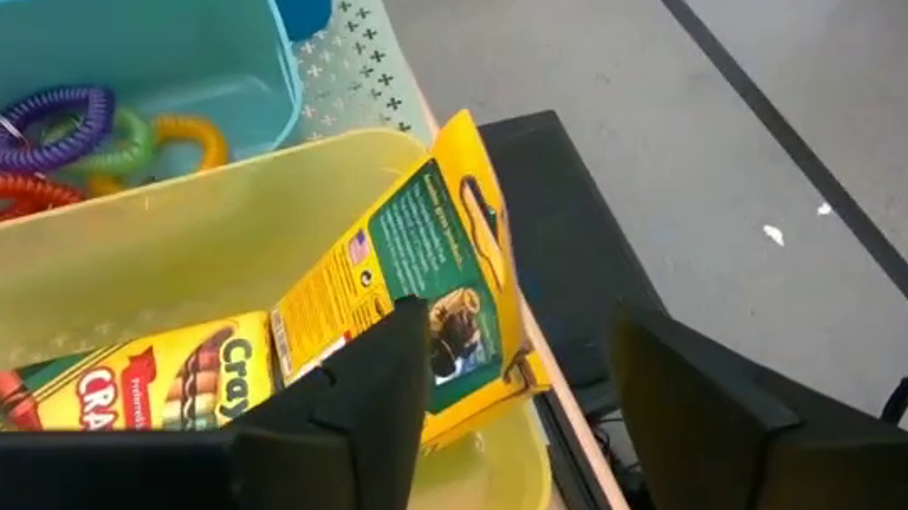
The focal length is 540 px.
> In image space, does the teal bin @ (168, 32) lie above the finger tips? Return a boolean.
True.
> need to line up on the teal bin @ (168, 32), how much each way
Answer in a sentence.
The gripper is lined up with the teal bin @ (168, 32) once it moves 137 millimeters left and 52 millimeters up.
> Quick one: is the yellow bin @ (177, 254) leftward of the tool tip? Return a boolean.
True
